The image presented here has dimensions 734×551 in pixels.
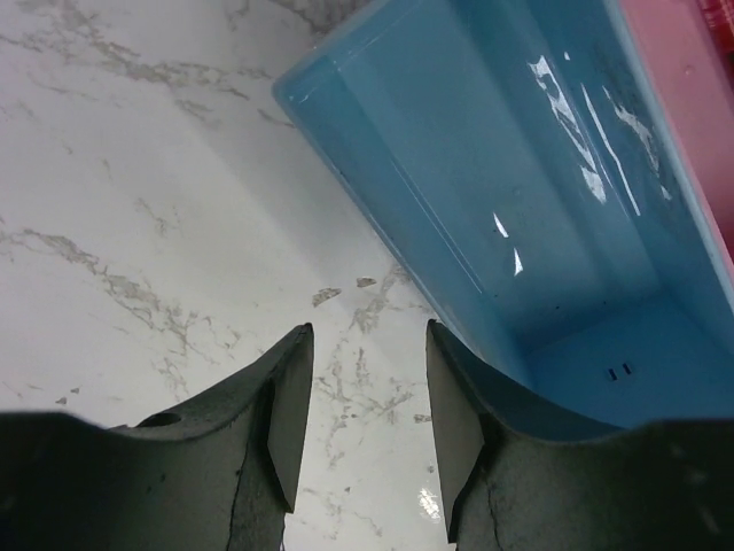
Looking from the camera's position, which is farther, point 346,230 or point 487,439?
point 346,230

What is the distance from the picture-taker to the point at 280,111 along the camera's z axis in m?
0.18

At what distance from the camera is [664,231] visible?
6.90 inches

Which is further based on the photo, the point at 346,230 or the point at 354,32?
the point at 346,230

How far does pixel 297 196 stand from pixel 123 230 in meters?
0.08

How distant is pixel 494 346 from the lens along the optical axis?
0.21 metres

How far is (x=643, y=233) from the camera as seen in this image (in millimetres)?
187

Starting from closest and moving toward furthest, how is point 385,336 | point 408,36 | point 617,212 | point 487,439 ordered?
point 487,439
point 408,36
point 617,212
point 385,336

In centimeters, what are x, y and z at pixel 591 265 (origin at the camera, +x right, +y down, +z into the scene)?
(9.7, -0.5, 19.9)

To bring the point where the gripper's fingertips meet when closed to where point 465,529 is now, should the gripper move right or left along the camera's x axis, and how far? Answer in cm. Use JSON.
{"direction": "right", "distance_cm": 2.0}

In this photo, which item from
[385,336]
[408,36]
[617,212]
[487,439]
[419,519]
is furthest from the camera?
[419,519]

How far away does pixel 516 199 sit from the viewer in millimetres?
188

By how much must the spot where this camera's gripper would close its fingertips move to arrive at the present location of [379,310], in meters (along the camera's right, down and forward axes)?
(0.004, -0.002, 0.070)

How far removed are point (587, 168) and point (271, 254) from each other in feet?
0.46

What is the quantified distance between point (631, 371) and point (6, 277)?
0.961 ft

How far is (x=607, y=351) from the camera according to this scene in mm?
199

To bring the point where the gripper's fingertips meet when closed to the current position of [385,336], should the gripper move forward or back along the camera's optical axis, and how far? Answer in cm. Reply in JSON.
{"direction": "forward", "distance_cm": 7.6}

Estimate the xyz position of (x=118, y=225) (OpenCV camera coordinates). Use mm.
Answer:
(-117, -24, 204)

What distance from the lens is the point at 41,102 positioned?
0.18 metres

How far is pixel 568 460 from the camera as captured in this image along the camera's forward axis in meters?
0.04

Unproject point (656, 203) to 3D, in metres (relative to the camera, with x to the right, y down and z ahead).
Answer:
(0.109, -0.028, 0.171)

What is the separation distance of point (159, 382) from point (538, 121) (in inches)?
9.00

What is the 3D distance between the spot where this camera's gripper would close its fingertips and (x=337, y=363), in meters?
0.09

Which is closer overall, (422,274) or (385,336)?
(422,274)

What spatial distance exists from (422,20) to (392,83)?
0.077ft

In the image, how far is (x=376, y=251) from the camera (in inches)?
8.06
